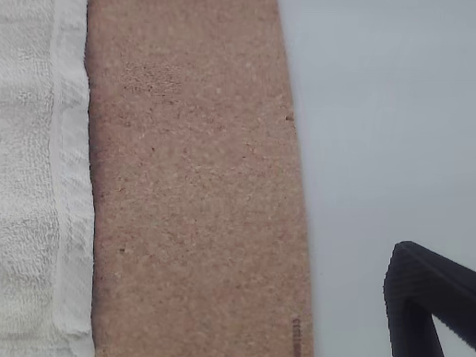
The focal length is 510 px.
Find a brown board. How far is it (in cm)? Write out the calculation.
Pixel: (202, 248)
Edges: (90, 138), (295, 132)
Apparent size = √((295 - 90)² + (138 - 132)²) = 205 px
True size ≈ 9.7 cm
Distance from the camera = focal length × true size / apparent size = 510 × 9.7 / 205 = 24.1 cm
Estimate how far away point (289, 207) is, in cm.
22.7
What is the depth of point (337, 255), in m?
0.222
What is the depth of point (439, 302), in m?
0.074
